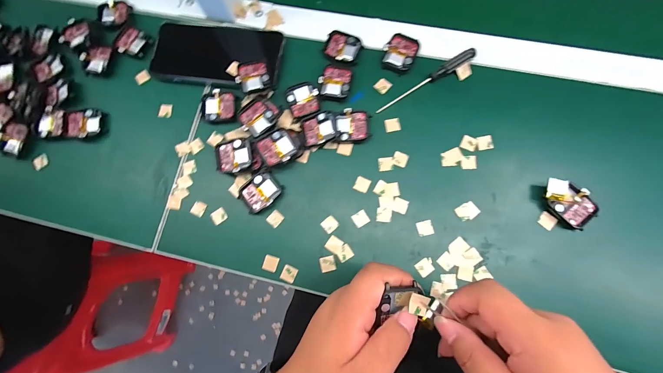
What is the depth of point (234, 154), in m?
0.327
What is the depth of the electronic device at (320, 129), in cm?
33.5
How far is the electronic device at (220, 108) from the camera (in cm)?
35.3
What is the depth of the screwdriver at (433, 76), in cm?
34.0
